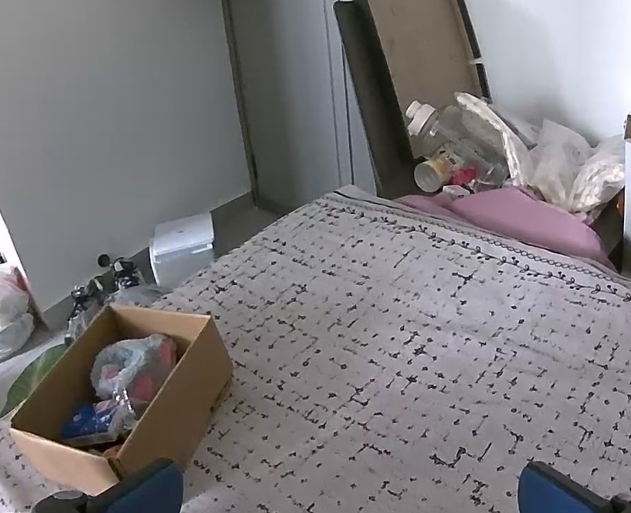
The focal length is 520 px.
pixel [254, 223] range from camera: 190.6 centimeters
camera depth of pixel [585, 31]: 93.5 centimeters
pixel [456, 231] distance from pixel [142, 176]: 118.0 centimeters
